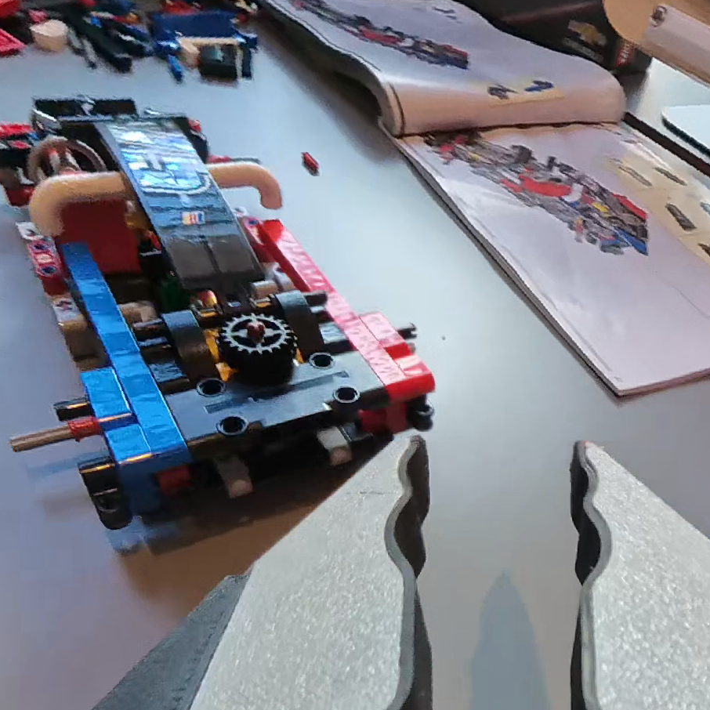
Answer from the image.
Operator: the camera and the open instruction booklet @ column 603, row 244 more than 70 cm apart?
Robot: No.
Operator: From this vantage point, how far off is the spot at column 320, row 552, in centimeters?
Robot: 9.8 cm.
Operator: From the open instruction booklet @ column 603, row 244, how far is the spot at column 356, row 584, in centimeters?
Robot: 32.2 cm.
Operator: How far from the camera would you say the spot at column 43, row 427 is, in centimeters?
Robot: 24.2 cm.
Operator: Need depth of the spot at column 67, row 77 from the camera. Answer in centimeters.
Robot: 46.7 cm.
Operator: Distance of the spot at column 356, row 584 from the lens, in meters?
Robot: 0.089 m.
